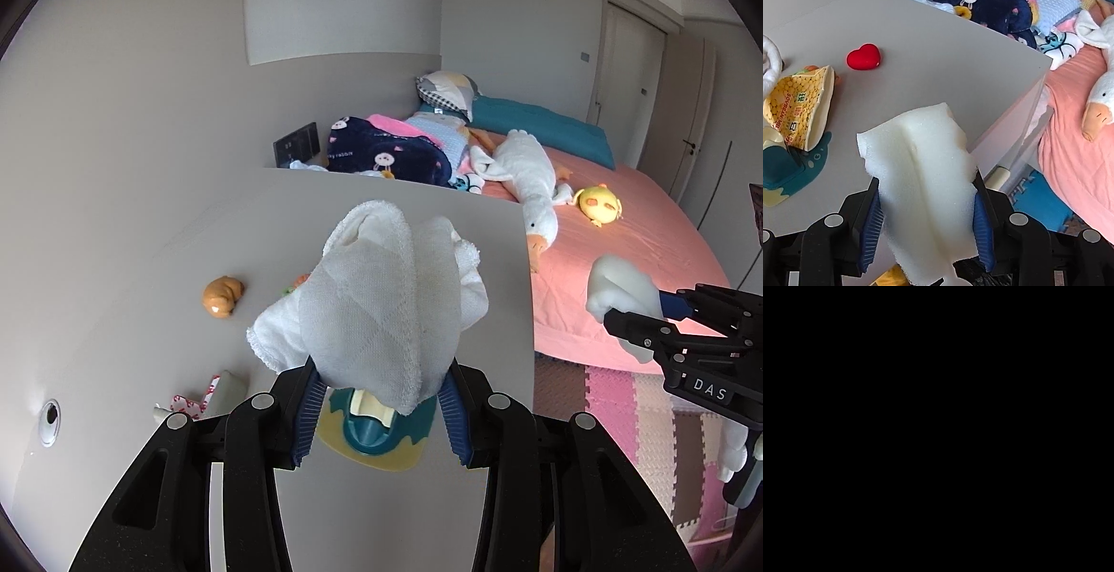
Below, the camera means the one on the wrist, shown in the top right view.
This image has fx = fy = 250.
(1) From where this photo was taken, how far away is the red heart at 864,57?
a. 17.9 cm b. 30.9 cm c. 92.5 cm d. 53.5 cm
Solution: b. 30.9 cm
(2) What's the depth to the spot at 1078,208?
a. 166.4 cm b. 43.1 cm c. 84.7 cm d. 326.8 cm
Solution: c. 84.7 cm
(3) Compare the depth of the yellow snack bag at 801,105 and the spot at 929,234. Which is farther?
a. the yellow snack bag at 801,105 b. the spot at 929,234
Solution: a. the yellow snack bag at 801,105
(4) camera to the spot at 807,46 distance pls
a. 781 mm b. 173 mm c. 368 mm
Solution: c. 368 mm
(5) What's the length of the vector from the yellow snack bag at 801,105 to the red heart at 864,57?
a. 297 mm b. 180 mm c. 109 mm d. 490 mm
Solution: c. 109 mm
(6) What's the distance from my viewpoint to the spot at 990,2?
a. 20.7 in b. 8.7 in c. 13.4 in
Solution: a. 20.7 in
